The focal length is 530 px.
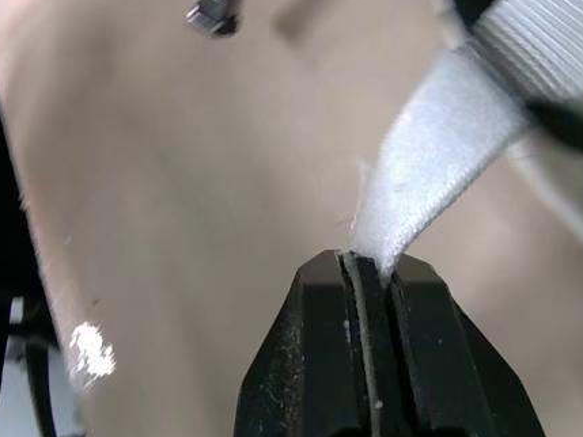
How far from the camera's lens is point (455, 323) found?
68 millimetres

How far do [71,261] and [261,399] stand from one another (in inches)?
8.00

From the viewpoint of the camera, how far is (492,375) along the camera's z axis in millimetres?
65

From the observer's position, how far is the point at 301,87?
196mm

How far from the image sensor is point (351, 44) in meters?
0.185

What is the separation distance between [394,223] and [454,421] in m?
0.031

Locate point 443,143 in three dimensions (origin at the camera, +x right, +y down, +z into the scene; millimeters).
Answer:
(23, -11, 80)

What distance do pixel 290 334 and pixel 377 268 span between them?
0.017m

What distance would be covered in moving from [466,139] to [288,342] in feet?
0.129

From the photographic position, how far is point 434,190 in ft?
0.260

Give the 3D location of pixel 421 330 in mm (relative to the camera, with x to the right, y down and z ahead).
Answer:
(16, 14, 67)

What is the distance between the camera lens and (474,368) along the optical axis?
64 mm

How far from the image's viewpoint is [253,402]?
0.210 ft

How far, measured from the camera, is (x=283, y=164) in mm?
191

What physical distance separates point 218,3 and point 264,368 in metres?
0.118

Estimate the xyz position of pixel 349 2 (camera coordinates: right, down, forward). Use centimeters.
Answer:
(2.1, -7.6, 18.7)

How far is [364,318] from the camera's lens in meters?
0.070
